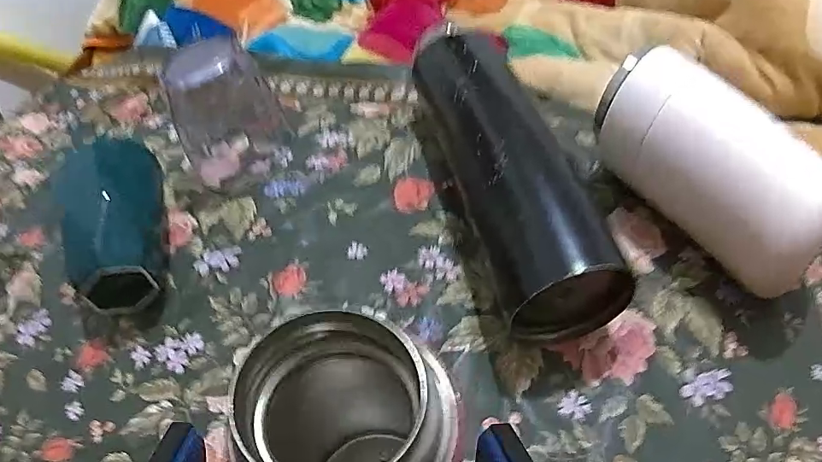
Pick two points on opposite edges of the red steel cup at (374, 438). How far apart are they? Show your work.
True size: about 5.3 cm
Opposite edges: (231, 410), (459, 455)
Size in the image = sqrt((459 - 231)^2 + (455 - 410)^2) = 232 px
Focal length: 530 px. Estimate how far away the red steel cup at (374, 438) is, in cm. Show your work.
Distance = focal length * true size / size in the image = 530 * 5.3 / 232 = 12.1 cm
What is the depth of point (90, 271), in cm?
25.2
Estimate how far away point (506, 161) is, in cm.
22.3
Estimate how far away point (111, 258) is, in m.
0.253
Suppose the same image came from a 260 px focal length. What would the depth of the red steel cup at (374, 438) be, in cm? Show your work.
Distance = focal length * true size / size in the image = 260 * 5.3 / 232 = 5.9 cm
